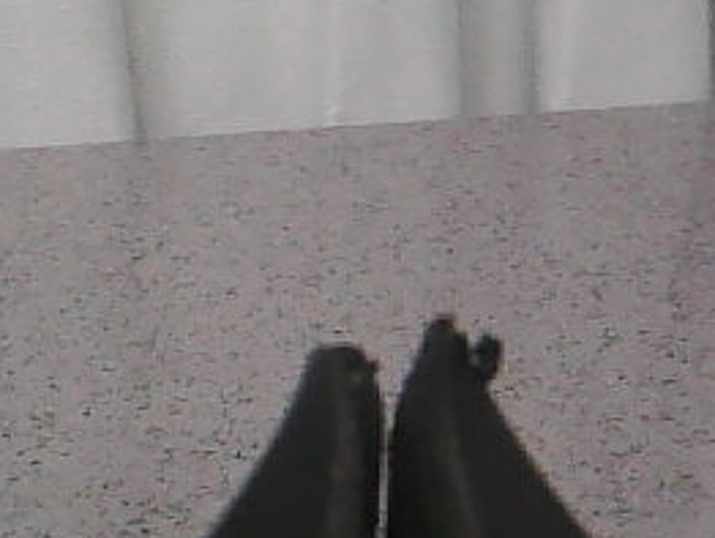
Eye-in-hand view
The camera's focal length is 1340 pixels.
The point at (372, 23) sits 24.4in from the camera.
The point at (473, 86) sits 26.2in from the camera.
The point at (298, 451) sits 3.8in from the camera.
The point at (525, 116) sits 25.8in from the camera.
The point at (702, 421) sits 16.9in from the camera.
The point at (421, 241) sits 21.2in from the camera.
